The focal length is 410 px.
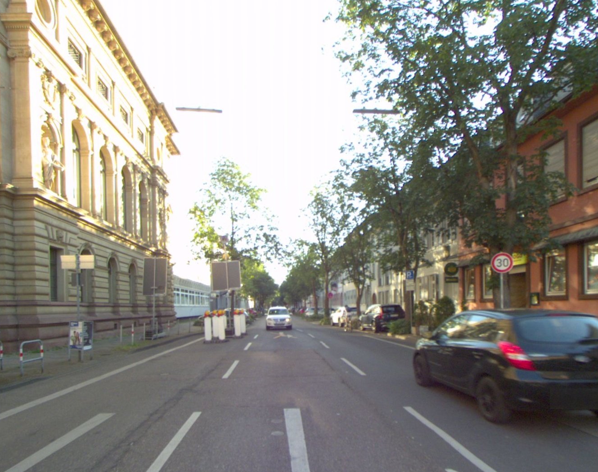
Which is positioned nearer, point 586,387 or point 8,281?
point 586,387

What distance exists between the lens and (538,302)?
16505 mm

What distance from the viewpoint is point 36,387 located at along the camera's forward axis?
852 centimetres

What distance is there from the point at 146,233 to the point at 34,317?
16052 mm

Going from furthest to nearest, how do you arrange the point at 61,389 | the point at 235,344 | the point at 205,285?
the point at 205,285
the point at 235,344
the point at 61,389

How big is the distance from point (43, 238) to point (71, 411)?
10.6m

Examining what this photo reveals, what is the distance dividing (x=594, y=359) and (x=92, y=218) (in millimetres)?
20967

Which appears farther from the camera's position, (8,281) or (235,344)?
(235,344)

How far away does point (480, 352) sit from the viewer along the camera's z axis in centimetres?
589

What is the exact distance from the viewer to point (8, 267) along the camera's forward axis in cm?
1391

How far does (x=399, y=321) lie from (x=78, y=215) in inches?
653

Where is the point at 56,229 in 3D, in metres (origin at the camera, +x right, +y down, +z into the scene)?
(-9.60, -0.22, 15.93)

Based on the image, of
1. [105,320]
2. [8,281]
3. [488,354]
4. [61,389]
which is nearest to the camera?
[488,354]

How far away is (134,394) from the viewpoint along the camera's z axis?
24.9 ft

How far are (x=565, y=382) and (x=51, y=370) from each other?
39.1 ft

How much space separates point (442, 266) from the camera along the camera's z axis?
26.3 meters

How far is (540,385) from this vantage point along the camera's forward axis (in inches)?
163

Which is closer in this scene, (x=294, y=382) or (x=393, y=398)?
(x=393, y=398)

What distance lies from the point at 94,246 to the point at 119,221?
422 cm

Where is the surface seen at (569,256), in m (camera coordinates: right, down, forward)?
(9.48, 0.85, 15.15)

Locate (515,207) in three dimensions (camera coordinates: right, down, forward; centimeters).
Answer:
(637, -74, 1296)

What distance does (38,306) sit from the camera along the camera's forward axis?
14027mm

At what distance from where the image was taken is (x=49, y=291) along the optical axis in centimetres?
1502
